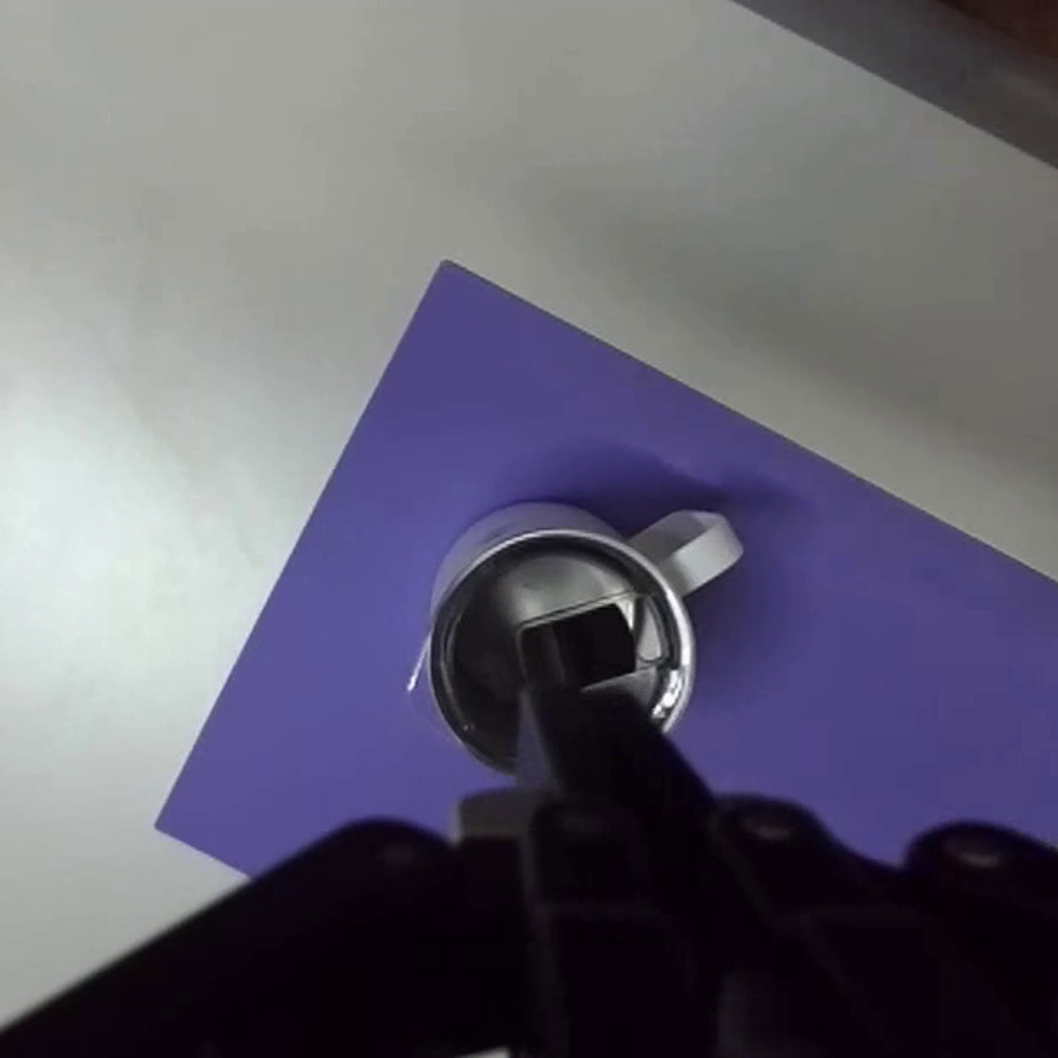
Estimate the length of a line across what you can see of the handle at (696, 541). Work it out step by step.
Actual span ≈ 2.8 cm
Edges: (659, 567), (728, 521)
Apparent span = √((728 - 659)² + (567 - 521)²) = 83 px
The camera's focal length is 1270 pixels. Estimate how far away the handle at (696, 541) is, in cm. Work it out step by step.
Depth = focal length · actual span / apparent span = 1270 · 2.8 / 83 = 42.8 cm
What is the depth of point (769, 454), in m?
0.488
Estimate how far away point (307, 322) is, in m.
0.491
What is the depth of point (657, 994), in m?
0.094
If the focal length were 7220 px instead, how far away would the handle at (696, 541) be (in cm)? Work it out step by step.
Depth = focal length · actual span / apparent span = 7220 · 2.8 / 83 = 243.6 cm
